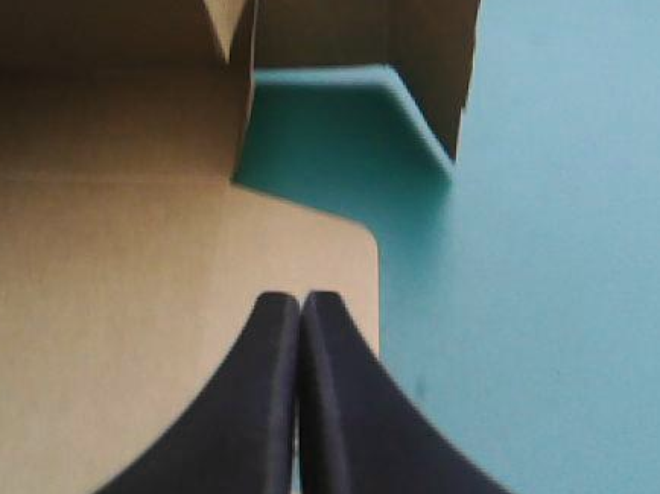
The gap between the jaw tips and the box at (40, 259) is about 37 cm.
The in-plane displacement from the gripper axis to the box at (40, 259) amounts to 15 cm left and 15 cm down.
